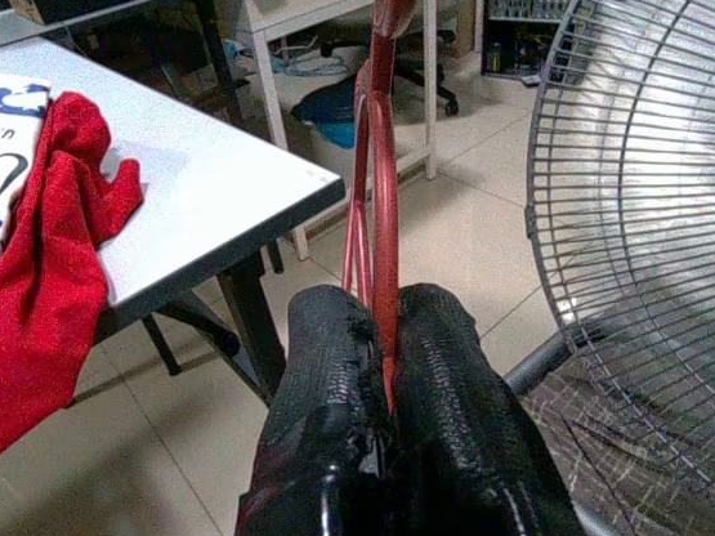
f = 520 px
How far is the surface at 155,133 from me, looking through this camera in centimeters?
Answer:
The scene depth at the surface at 155,133 is 42.9 centimetres.
Can you tell how far the surface at 635,200 is from the camera in centimeters?
Answer:
The camera sees the surface at 635,200 at a depth of 31.8 centimetres.
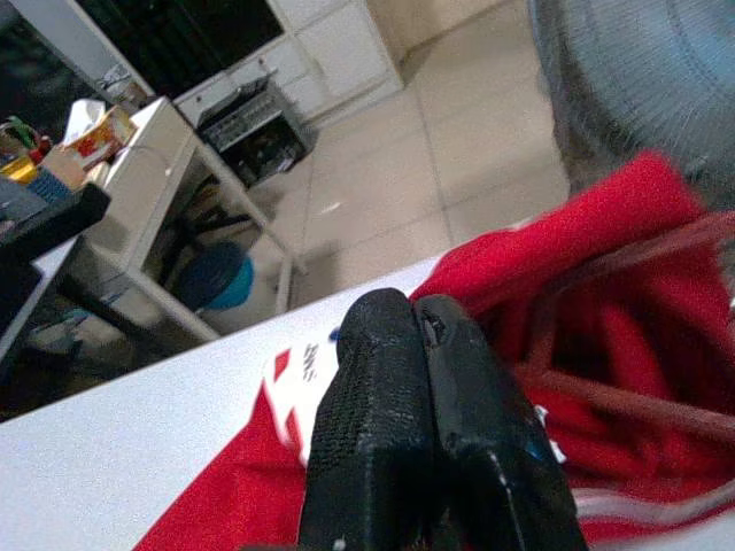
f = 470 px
How far is the surface at 280,377 from me, looking through this camera in centimeters?
Answer:
The scene depth at the surface at 280,377 is 25.7 centimetres.
Can you tell how far the surface at 411,379 is from the camera in centimeters?
Answer:
The camera sees the surface at 411,379 at a depth of 6.5 centimetres.
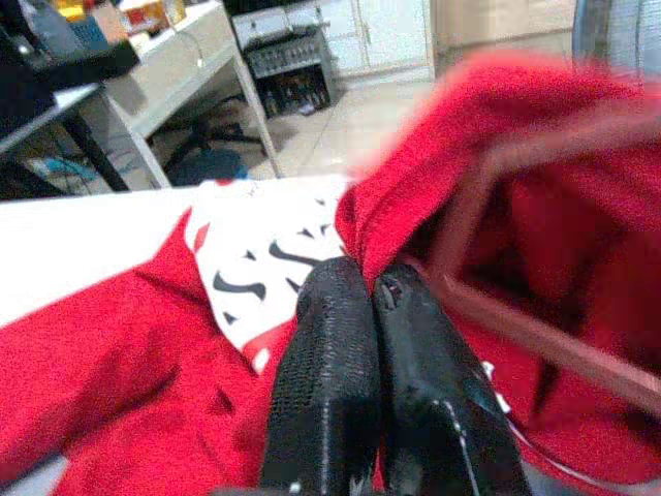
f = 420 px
How far is the surface at 124,35 from me, looking through this camera in centimeters?
Answer:
The scene depth at the surface at 124,35 is 97.1 centimetres.
Can you tell how far the surface at 185,41 is from the camera in centimeters?
Answer:
The camera sees the surface at 185,41 at a depth of 103.6 centimetres.
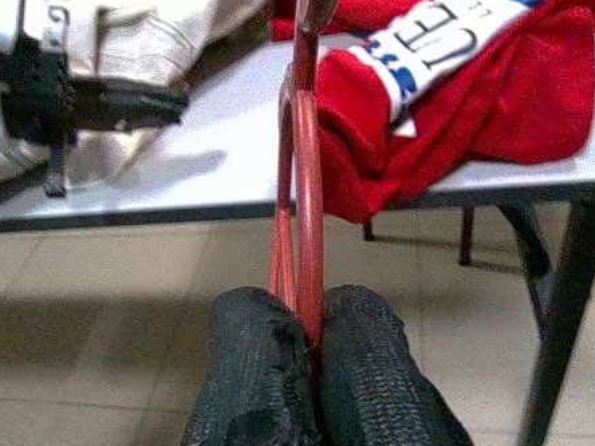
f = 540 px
How far is the surface at 249,43 from me, looking through this camera in centimeters?
Answer:
The scene depth at the surface at 249,43 is 59.9 centimetres.
Can you tell how far the surface at 355,102 is from the camera in centimeters?
Answer:
The camera sees the surface at 355,102 at a depth of 34.8 centimetres.
